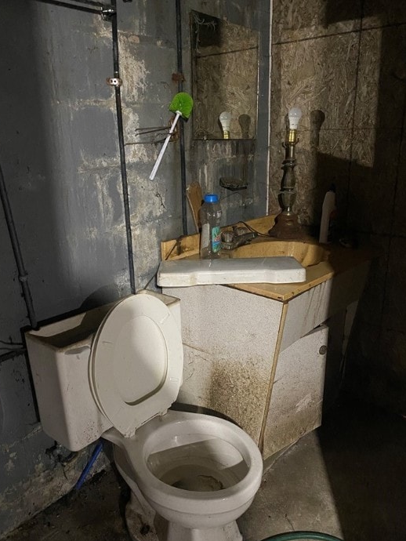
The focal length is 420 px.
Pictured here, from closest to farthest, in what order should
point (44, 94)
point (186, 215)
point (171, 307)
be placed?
point (44, 94) → point (171, 307) → point (186, 215)

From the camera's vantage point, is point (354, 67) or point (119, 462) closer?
point (119, 462)

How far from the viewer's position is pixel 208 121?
1.85 meters

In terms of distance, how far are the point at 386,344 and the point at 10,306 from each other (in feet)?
5.31

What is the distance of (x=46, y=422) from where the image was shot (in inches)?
54.6

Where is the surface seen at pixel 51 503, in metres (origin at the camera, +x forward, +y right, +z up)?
(1.55, -0.56, -0.86)

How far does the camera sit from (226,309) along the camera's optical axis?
5.12 feet

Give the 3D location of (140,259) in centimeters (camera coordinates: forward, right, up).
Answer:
(169, -25, 5)

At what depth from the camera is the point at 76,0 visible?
1295mm

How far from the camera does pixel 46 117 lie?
1.29m

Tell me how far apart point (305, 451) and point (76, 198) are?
1.40 m

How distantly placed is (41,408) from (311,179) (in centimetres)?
156

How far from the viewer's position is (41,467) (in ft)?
4.90

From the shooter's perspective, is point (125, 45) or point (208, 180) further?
point (208, 180)

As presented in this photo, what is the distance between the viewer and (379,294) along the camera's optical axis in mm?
1956

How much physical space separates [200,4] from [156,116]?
0.51m

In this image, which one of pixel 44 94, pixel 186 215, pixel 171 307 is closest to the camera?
pixel 44 94

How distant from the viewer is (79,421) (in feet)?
4.29

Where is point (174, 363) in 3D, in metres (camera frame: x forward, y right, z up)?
(1.47, -0.10, -0.32)

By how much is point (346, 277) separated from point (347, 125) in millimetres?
725

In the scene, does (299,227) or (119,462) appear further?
(299,227)

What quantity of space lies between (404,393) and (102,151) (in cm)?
170

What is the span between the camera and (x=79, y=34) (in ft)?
4.35
